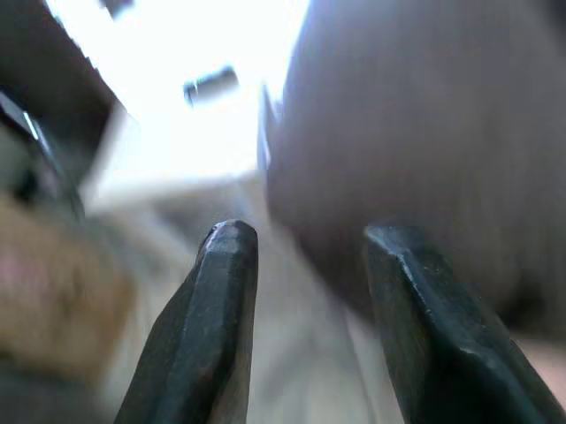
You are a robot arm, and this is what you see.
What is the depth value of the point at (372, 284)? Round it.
approximately 10 cm

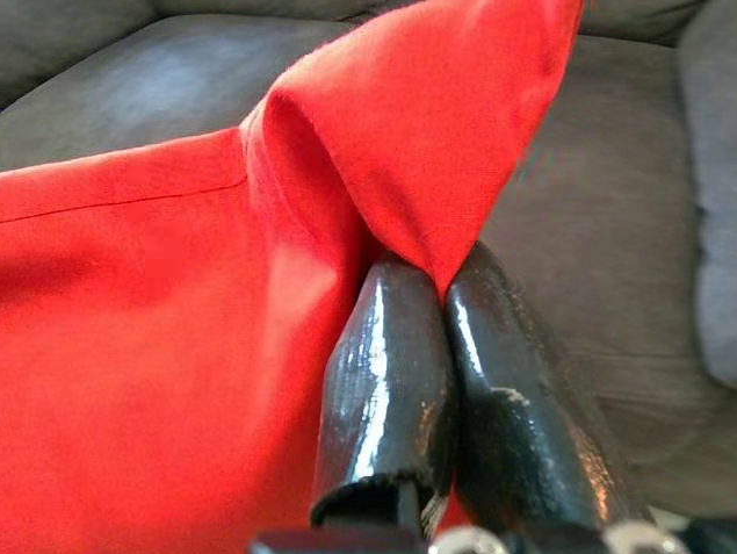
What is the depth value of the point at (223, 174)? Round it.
approximately 11 cm

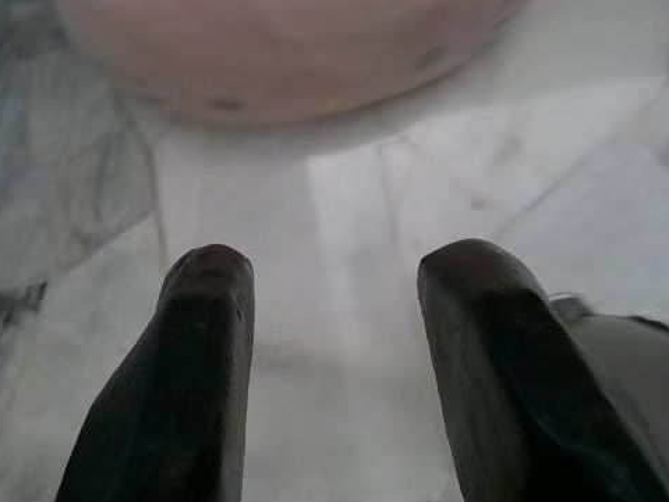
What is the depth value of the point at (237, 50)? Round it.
approximately 39 cm

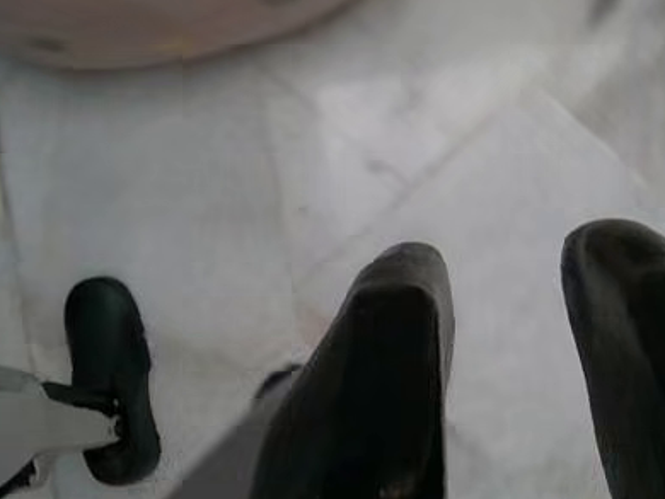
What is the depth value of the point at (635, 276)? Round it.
approximately 7 cm

